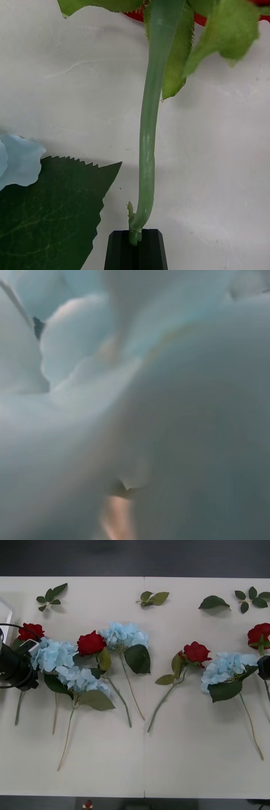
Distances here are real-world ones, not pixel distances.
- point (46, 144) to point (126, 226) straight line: 61 mm.
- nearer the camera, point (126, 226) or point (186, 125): Point (186, 125).
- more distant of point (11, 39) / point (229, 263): Point (229, 263).
